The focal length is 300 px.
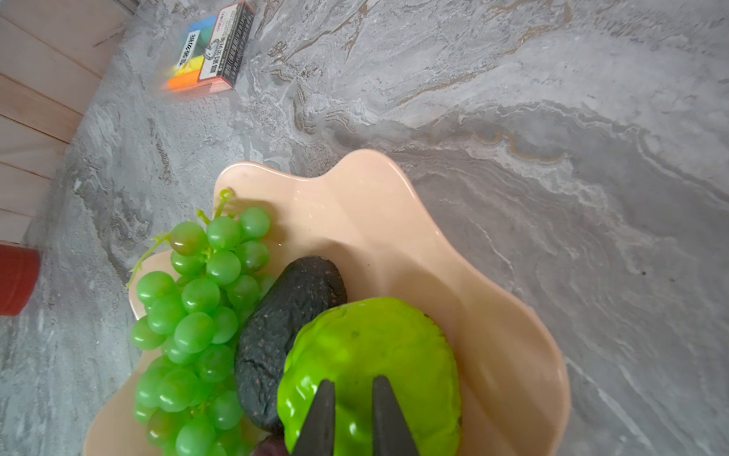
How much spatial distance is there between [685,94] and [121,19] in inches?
29.22

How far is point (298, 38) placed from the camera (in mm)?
294

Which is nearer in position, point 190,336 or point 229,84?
point 190,336

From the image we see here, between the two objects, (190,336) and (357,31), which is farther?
(357,31)

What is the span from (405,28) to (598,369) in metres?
0.24

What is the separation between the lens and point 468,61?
0.21 metres

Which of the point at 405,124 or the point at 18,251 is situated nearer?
the point at 405,124

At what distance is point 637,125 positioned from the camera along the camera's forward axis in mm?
159

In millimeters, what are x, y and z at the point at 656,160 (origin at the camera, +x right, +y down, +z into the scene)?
(144, -31, 153)

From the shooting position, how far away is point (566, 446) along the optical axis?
14.1cm

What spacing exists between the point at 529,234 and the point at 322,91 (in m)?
0.20

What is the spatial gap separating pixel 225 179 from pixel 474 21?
0.20 meters

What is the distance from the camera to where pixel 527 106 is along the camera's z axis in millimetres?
185

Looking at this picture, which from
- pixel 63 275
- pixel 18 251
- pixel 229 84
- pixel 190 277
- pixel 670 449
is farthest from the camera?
pixel 18 251

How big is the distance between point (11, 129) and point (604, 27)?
76.2cm

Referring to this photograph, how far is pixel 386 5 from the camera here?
0.26 m

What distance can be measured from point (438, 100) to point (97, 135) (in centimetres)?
51.6

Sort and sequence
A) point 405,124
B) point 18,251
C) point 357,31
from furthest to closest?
1. point 18,251
2. point 357,31
3. point 405,124

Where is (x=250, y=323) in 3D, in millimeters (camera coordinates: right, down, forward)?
(-64, 49, 165)

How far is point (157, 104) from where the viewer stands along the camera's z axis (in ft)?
1.26

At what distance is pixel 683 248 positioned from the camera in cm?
14.1

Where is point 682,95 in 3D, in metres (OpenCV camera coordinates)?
(0.158, -0.061, 0.155)

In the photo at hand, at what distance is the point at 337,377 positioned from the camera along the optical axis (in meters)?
0.10
